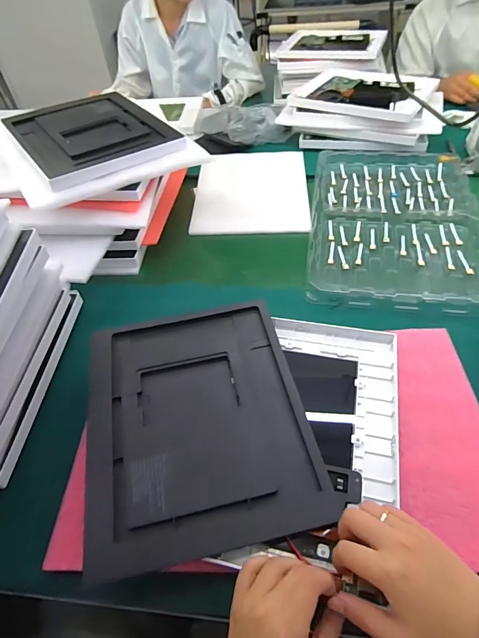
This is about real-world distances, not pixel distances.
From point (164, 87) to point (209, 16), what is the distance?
0.864 ft

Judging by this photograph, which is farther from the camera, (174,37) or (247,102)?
(247,102)

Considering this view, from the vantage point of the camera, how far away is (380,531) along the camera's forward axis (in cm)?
31.6

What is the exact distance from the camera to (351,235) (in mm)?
721

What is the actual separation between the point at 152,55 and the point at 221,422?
1.334m

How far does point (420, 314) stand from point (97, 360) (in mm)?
477

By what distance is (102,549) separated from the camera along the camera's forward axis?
35.6 centimetres

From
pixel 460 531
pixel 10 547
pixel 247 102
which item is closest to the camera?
pixel 460 531

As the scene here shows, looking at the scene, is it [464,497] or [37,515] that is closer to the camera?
[464,497]

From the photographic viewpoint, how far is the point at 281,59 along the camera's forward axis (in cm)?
117.2

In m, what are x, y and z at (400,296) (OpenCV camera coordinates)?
(0.252, -0.036, 0.591)

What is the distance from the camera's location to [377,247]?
69.3 cm

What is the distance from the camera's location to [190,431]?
431 millimetres

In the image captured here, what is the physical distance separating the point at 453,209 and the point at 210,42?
3.244 feet

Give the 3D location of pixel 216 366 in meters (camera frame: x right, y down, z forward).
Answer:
(-0.030, 0.061, 0.488)

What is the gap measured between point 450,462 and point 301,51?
4.004 feet

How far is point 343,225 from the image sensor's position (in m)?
0.740

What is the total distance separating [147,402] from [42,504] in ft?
1.056

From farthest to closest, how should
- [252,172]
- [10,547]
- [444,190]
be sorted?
1. [252,172]
2. [444,190]
3. [10,547]

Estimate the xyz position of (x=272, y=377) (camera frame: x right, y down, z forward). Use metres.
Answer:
(0.041, 0.073, 0.469)

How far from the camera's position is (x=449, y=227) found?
2.333ft

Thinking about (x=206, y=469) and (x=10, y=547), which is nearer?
(x=206, y=469)

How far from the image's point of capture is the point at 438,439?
44.1 centimetres
